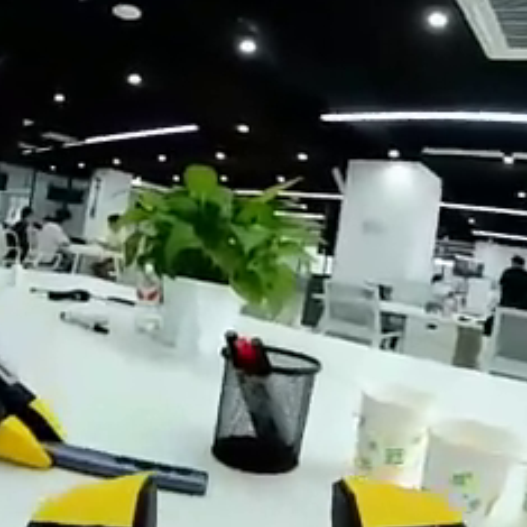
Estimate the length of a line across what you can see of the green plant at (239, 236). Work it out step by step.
Physical size ≈ 33.7 cm
Edges: (134, 202), (305, 257)
Size in the image = √((305 − 134)² + (257 − 202)²) = 180 px
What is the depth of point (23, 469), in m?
0.31
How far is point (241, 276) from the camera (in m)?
0.81
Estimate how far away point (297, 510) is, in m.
0.32
